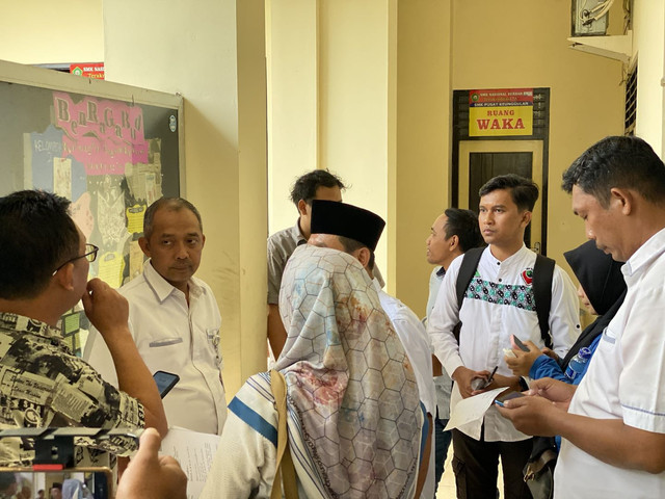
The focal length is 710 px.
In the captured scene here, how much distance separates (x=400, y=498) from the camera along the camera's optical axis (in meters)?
1.80

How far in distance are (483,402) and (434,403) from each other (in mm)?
547

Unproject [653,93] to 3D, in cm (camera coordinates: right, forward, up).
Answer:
(160, 353, 78)

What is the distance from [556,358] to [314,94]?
3.16m

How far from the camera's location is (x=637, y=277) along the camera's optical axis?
5.47 feet

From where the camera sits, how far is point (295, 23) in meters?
5.10

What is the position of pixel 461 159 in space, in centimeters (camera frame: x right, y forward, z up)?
(133, 725, 92)

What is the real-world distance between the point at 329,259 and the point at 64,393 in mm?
789

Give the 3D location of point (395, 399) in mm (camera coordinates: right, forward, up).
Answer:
(158, 1773, -377)

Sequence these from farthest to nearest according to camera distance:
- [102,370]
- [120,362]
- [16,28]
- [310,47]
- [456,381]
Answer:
1. [16,28]
2. [310,47]
3. [456,381]
4. [102,370]
5. [120,362]

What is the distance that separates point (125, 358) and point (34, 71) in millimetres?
962

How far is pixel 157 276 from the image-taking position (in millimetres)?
2283

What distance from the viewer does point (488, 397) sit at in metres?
2.12

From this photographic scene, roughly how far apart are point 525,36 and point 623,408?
6.04 meters

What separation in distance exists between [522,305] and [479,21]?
16.1 ft

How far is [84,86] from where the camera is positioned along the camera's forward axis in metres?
2.29

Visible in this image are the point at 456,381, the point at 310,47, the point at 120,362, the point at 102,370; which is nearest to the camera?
the point at 120,362

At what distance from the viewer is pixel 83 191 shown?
229 cm

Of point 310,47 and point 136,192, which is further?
point 310,47

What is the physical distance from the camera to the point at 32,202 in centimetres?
134

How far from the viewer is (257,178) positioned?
3.14 metres

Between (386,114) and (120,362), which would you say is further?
(386,114)

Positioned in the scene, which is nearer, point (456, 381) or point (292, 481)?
point (292, 481)
